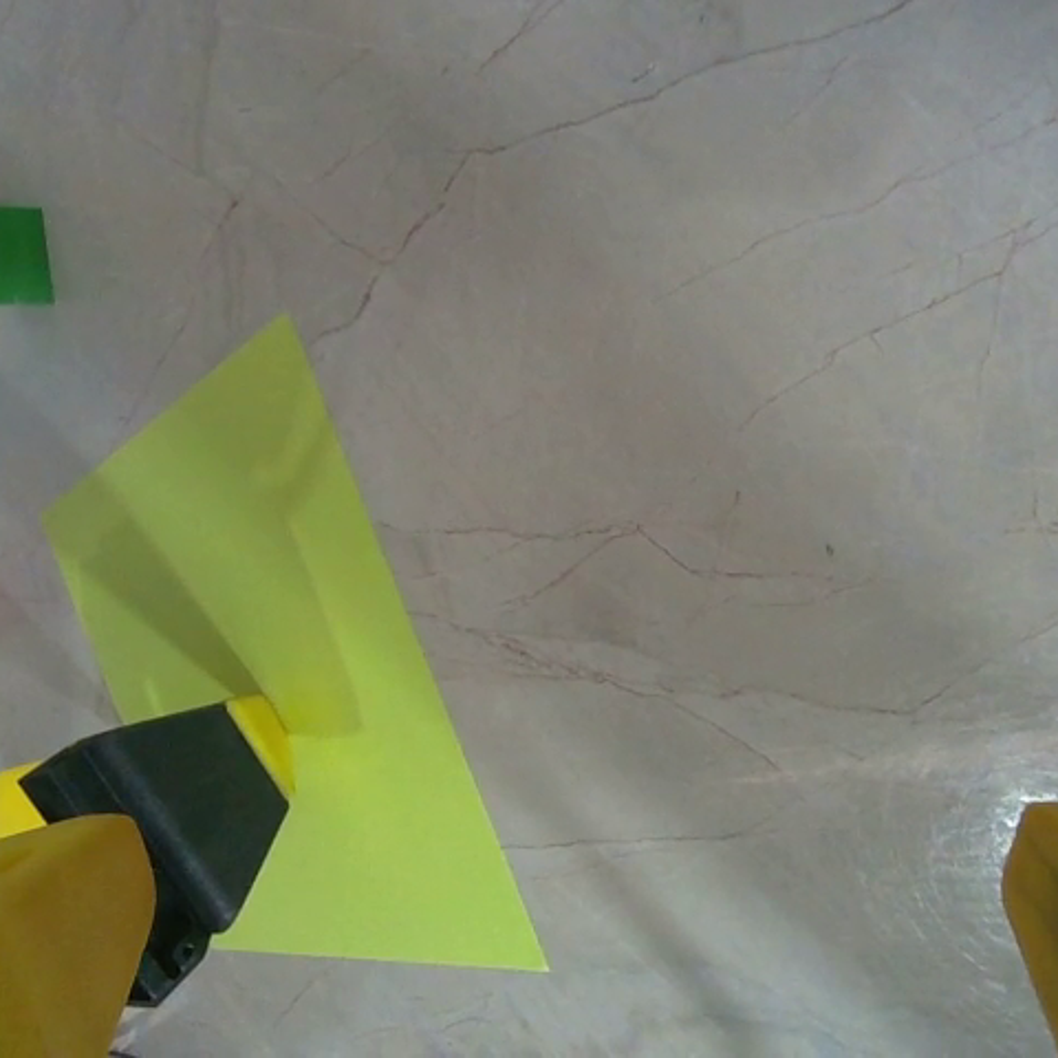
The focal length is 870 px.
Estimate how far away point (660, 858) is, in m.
0.198
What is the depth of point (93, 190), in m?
0.266
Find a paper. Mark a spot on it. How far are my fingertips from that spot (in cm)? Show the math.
Where the fingertips would meet: at (574, 858), depth: about 9.3 cm
Paper: at (225, 571), depth: about 27.4 cm
Ahead = object depth - fingertip depth = 27.4 - 9.3 = 18.1 cm
Right of the fingertips: about -10.8 cm
Down from the fingertips: about -2.2 cm
Distance = sqrt(ahead^2 + right^2 + down^2) = sqrt(18.1^2 + (-10.8)^2 + (-2.2)^2) = 21.2 cm
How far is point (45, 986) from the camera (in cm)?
7.7
